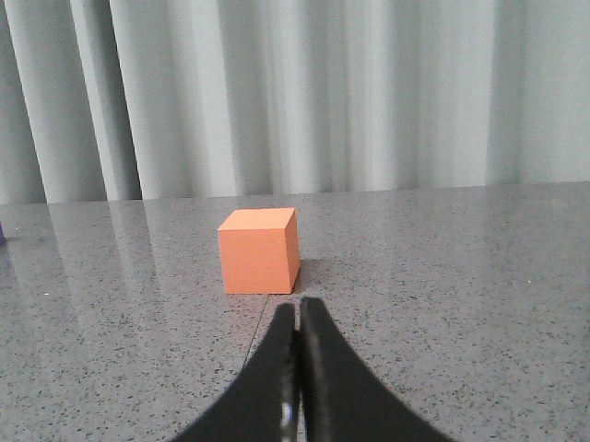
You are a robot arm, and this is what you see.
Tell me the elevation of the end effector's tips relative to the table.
121 millimeters.
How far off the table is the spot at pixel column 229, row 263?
29 millimeters.
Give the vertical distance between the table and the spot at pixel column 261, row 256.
35 millimeters.
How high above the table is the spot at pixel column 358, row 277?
0 millimeters.
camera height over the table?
184 millimeters.
